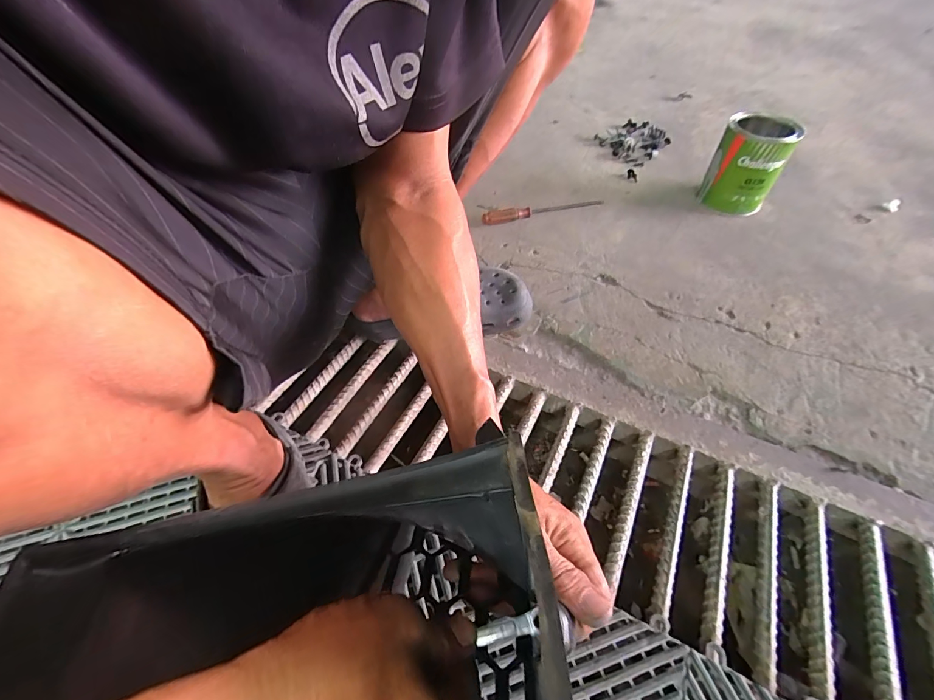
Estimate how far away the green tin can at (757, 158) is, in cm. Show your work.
Edges: (770, 114), (726, 214)
Actual size ≈ 19.6 cm
Size in pixels = sqrt((770 - 726)^2 + (214 - 114)^2) = 109 px
Focal length ≈ 400 px
Distance = focal length * actual size / size in pixels = 400 * 19.6 / 109 = 71.9 cm
